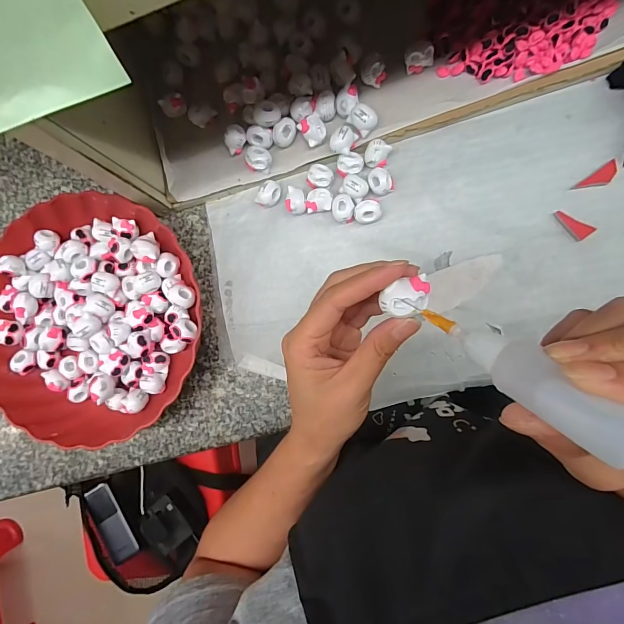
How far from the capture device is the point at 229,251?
383 millimetres

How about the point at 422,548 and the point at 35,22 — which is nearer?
the point at 35,22

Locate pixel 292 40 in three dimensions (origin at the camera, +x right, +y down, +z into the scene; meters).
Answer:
(-0.018, -0.258, 0.355)

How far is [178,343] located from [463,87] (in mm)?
363

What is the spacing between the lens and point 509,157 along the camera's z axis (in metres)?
0.347

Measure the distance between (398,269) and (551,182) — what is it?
258 millimetres

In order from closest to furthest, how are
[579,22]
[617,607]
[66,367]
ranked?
[617,607] → [579,22] → [66,367]

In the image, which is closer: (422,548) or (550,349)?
(550,349)

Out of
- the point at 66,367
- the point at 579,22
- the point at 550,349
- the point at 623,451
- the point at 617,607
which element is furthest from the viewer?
the point at 66,367

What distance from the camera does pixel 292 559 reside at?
8.50 inches

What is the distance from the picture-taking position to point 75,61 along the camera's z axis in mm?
169

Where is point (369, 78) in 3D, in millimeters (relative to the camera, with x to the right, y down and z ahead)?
(53, -216, 345)

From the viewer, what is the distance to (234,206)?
0.389 meters

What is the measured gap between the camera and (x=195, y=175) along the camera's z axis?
1.220 ft

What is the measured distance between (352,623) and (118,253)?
0.346m

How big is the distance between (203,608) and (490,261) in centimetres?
34.4

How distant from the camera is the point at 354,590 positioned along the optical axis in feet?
0.614

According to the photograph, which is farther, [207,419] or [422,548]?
[207,419]

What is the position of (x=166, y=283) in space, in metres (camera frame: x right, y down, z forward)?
(-0.147, -0.029, 0.376)

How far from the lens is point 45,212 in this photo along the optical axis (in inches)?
15.00

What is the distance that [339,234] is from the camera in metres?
0.368

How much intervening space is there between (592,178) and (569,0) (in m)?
0.149

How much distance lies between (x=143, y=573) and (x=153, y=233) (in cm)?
57.8
